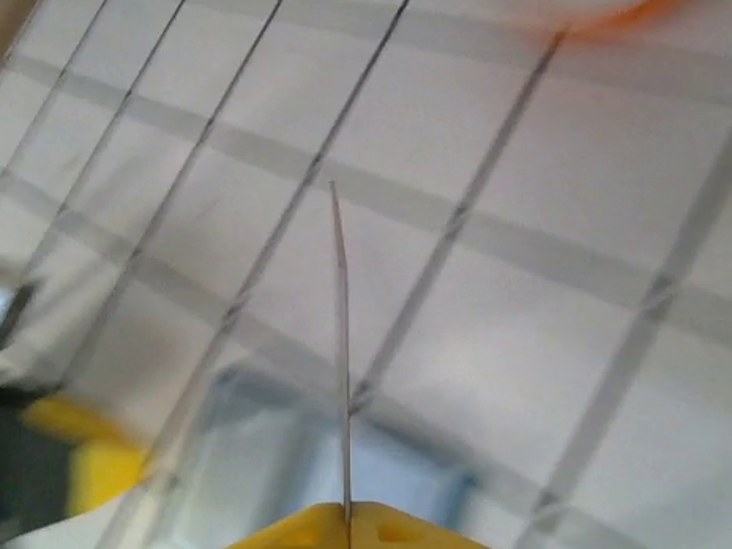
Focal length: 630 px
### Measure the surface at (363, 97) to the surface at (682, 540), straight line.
271 mm.

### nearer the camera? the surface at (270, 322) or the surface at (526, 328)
The surface at (526, 328).

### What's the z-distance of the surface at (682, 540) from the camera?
229 mm.

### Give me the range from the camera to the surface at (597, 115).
301 mm.

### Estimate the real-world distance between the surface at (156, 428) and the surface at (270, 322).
95 mm.

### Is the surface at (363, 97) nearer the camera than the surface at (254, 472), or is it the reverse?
The surface at (254, 472).

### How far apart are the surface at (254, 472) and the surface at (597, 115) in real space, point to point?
237 mm.

